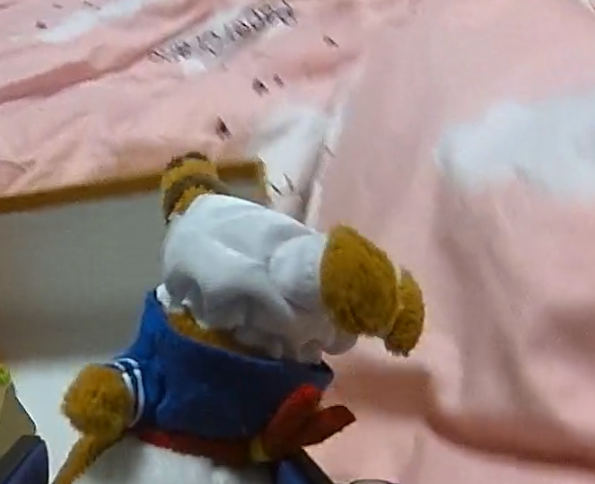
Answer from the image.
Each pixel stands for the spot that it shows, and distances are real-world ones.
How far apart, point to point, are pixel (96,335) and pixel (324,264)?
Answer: approximately 34.4cm
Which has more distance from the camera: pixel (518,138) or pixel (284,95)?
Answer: pixel (284,95)
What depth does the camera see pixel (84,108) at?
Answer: approximately 58.0cm
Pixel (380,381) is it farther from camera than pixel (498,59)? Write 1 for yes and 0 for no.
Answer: 0
